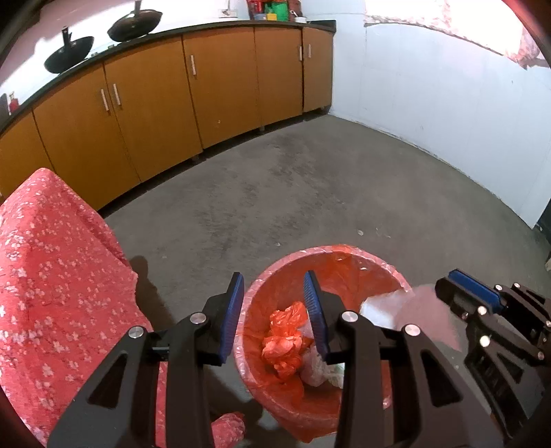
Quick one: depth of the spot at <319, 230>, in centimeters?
72.8

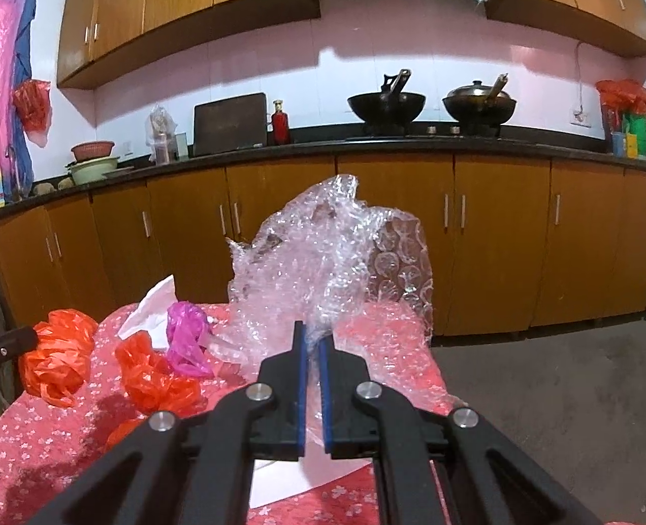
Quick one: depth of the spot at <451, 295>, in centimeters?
104.6

